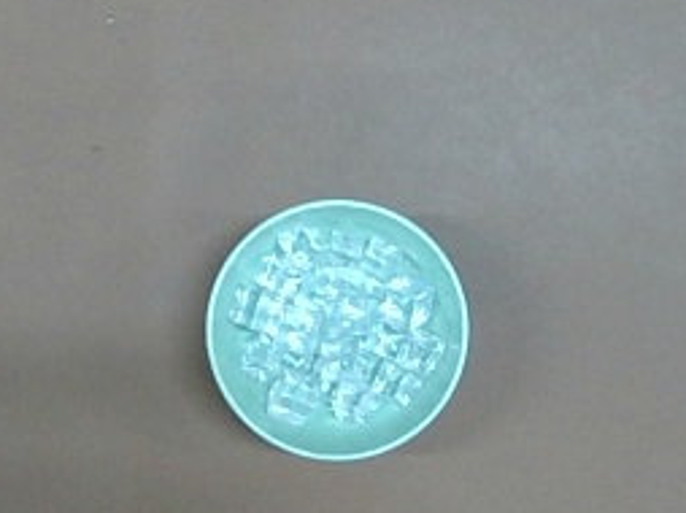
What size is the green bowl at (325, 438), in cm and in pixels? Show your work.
Real size ≈ 13.8 cm
Opposite edges: (206, 330), (468, 330)
Apparent size = 468 - 206 = 262 px
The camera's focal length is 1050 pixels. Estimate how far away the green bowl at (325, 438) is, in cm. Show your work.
Distance from the camera = focal length · real size / apparent size = 1050 · 13.8 / 262 = 55.3 cm
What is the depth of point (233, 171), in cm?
58.4
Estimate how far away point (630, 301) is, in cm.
58.6
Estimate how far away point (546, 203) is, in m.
0.582
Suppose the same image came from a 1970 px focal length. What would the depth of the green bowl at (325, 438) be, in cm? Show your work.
Distance from the camera = focal length · real size / apparent size = 1970 · 13.8 / 262 = 103.8 cm
